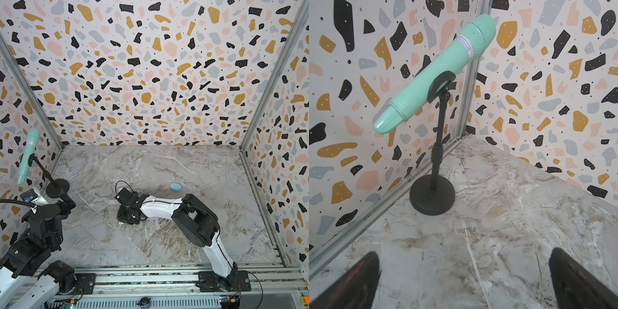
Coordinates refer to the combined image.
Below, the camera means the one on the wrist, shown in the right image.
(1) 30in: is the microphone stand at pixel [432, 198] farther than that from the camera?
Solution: No
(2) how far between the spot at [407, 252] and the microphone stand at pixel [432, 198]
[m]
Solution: 0.121m
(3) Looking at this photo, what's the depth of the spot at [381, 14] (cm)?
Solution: 28.6cm
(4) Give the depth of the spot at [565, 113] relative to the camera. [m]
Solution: 0.518m
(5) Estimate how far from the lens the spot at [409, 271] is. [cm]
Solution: 31.1cm
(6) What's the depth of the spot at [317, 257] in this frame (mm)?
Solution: 325mm
